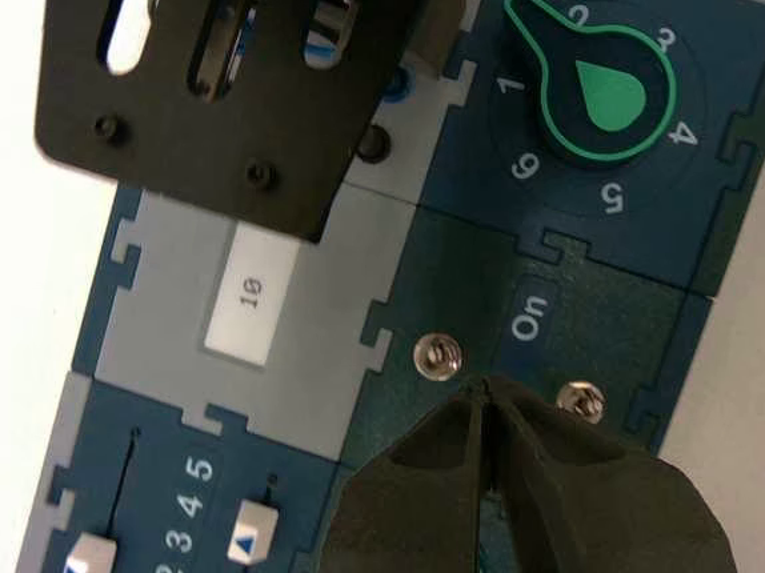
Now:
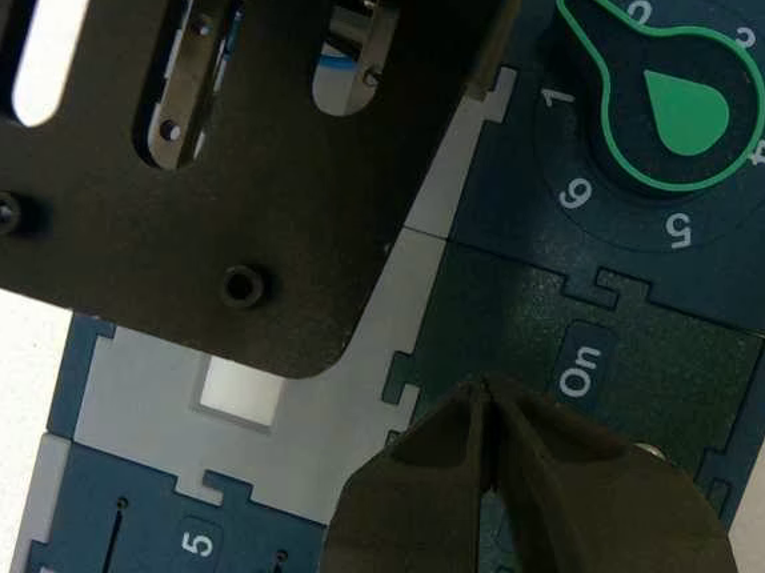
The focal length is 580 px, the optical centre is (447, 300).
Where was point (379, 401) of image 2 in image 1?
[358, 343]
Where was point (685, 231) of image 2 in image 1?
[617, 198]
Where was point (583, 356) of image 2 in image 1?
[531, 305]
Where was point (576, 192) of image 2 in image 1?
[526, 165]
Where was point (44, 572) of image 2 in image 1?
[66, 493]
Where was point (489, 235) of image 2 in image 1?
[452, 201]
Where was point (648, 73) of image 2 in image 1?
[578, 63]
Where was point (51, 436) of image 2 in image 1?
[75, 373]
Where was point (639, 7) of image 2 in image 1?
[578, 11]
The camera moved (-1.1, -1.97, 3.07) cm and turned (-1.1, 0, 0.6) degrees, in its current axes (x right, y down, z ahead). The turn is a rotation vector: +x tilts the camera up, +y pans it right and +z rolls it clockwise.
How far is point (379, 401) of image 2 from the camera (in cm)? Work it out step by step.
Same point in image 1: (358, 343)
Lens distortion: small
With the camera's turn undone = (358, 343) rotated by (1.1, 0, -0.6) degrees = (359, 333)
Parallax in y = 333 - 401 = -68 px
Pixels from centre = 333 - 300 = 33 px
Depth = (focal length · move down - pixels from centre · move ahead) / parallax = (580 · (-1.97) - 33 · 3.07) / (-68) = (-1142.6 - 101.31) / (-68) = -1243.91 / (-68) = 18.3 cm
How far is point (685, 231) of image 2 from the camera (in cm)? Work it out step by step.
Same point in image 1: (617, 198)
Lens distortion: small
With the camera's turn undone = (617, 198) rotated by (1.1, 0, -0.6) degrees = (616, 185)
Parallax in x = 616 - 685 = -69 px
Pixels from centre = 616 - 447 = 169 px
Depth = (focal length · move right - pixels from centre · move ahead) / parallax = (580 · (-1.1) - 169 · 3.07) / (-69) = (-638 - 518.83) / (-69) = -1156.83 / (-69) = 16.8 cm
